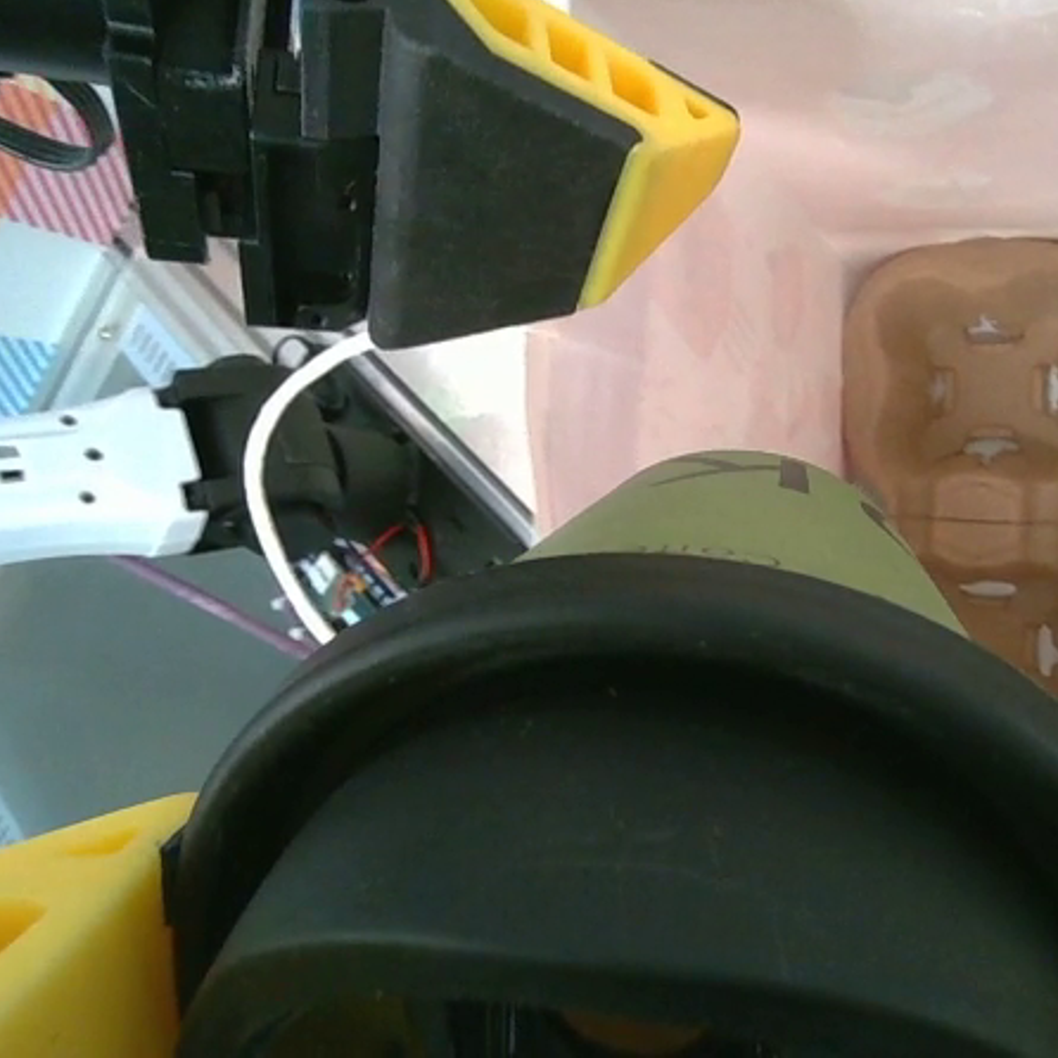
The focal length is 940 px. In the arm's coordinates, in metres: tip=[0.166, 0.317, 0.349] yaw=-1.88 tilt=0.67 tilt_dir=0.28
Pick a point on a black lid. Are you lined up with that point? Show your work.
Black lid: pixel (679, 848)
Where the gripper would land if it went straight down: (658, 843)
Gap right in the image ≈ 0.017 m
Gap up in the image ≈ 0.011 m
Image right, in the arm's axes = (cos(yaw), sin(yaw)) = (cos(-1.88), sin(-1.88)) = (-0.304, -0.953)
Image up, in the arm's axes = (-sin(yaw), cos(yaw)) = (0.953, -0.304)
Move = gap right × image right + gap up × image up = 0.017 × (-0.304, -0.953) + 0.011 × (0.953, -0.304) = (0.005, -0.020) m
New position = tip + move = (0.166, 0.317) + (0.005, -0.020) = (0.171, 0.297) m
Distance to move = √(0.005² + (-0.020)²) = 0.021 m
Lined up (within 0.02 m)? 0.021 ≥ 0.02, so no
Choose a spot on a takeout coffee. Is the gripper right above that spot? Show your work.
Takeout coffee: pixel (715, 563)
Where the gripper would land if it went straight down: (658, 843)
Gap right in the image ≈ 0.014 m
Gap up in the image ≈ 0.028 m
Image right, in the arm's axes = (cos(yaw), sin(yaw)) = (cos(-1.88), sin(-1.88)) = (-0.304, -0.953)
Image up, in the arm's axes = (-sin(yaw), cos(yaw)) = (0.953, -0.304)
Move = gap right × image right + gap up × image up = 0.014 × (-0.304, -0.953) + 0.028 × (0.953, -0.304) = (0.022, -0.022) m
New position = tip + move = (0.166, 0.317) + (0.022, -0.022) = (0.188, 0.295) m
Distance to move = √(0.022² + (-0.022)²) = 0.031 m
Lined up (within 0.02 m)? 0.031 ≥ 0.02, so no
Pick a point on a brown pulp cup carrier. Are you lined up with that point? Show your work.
Brown pulp cup carrier: pixel (999, 454)
Where the gripper would land if it went straight down: (658, 843)
Gap right in the image ≈ 0.015 m
Gap up in the image ≈ 0.072 m
Image right, in the arm's axes = (cos(yaw), sin(yaw)) = (cos(-1.88), sin(-1.88)) = (-0.304, -0.953)
Image up, in the arm's axes = (-sin(yaw), cos(yaw)) = (0.953, -0.304)
Move = gap right × image right + gap up × image up = 0.015 × (-0.304, -0.953) + 0.072 × (0.953, -0.304) = (0.064, -0.036) m
New position = tip + move = (0.166, 0.317) + (0.064, -0.036) = (0.230, 0.281) m
Distance to move = √(0.064² + (-0.036)²) = 0.073 m
Lined up (within 0.02 m)? 0.073 ≥ 0.02, so no
